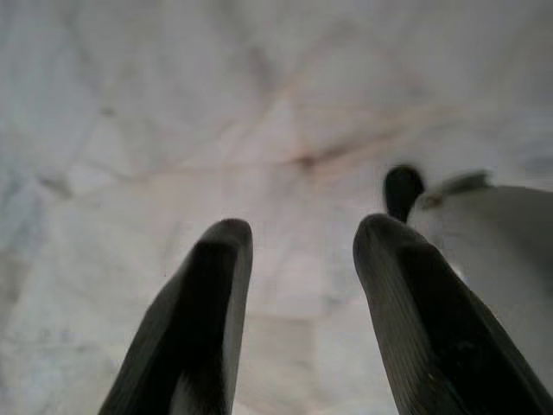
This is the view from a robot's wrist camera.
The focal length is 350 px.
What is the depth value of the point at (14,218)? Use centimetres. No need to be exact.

around 96 centimetres

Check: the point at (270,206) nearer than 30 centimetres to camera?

no

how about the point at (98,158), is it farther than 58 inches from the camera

no

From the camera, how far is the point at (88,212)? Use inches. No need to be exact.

around 35 inches

